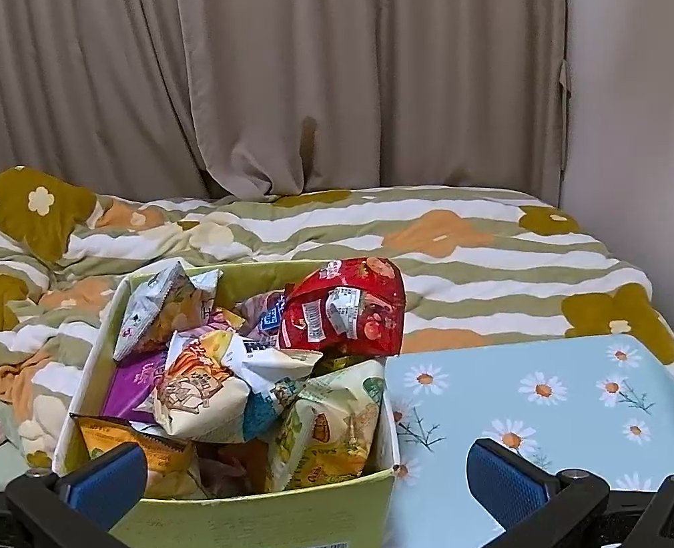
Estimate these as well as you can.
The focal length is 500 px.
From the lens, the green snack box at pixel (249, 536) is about 32.4 cm away.
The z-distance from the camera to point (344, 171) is 162.2 cm.
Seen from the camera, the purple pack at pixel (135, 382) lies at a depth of 44.2 cm.
